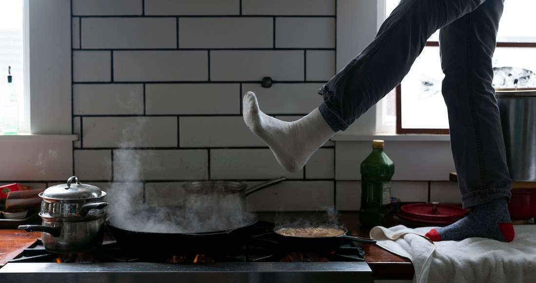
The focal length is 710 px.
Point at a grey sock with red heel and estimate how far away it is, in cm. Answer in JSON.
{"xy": [479, 224], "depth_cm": 192.0}
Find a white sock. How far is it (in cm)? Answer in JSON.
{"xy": [287, 134], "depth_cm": 181.8}
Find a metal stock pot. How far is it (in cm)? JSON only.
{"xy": [71, 217], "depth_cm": 179.9}
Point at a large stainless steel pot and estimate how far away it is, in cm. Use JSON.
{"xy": [220, 193], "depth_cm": 207.2}
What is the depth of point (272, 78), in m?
2.312
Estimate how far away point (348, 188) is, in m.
2.340
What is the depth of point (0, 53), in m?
2.396
